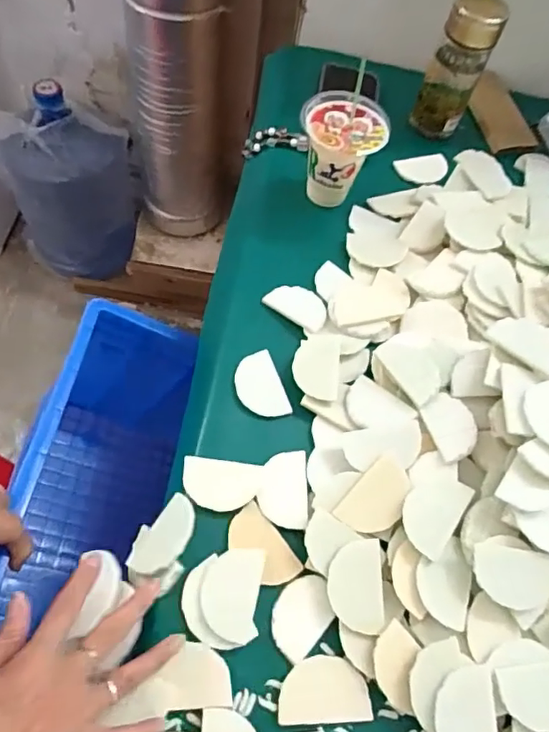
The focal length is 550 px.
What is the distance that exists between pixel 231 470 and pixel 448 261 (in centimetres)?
32.5

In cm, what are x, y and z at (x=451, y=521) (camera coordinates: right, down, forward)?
(14.2, 12.5, 43.8)

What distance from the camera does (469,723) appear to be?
384 mm

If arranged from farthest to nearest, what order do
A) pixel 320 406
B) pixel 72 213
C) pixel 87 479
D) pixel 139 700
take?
pixel 72 213 > pixel 87 479 > pixel 320 406 > pixel 139 700

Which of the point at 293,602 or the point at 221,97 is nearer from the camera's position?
the point at 293,602

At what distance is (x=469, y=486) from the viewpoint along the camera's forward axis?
0.454 metres

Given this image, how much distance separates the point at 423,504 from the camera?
1.477ft

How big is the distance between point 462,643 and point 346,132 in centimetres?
48.2

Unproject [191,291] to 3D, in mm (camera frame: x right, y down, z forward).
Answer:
(-214, -194, 1411)

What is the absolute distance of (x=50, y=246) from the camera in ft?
4.436

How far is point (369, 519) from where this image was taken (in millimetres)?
449

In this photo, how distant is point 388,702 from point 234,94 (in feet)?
3.889

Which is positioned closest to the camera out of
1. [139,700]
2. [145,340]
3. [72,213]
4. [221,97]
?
[139,700]

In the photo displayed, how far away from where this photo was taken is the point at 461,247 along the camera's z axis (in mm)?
591

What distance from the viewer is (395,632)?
41.2 centimetres

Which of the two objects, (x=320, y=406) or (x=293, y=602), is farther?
(x=320, y=406)

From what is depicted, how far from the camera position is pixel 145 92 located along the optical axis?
1033mm

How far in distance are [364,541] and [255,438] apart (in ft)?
0.431

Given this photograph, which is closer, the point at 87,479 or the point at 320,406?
the point at 320,406

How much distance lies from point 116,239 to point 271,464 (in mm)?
1046

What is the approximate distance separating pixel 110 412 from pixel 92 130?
67.5cm

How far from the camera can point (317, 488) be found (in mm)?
467

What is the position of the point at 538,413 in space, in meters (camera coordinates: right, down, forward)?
(0.217, 0.039, 0.447)
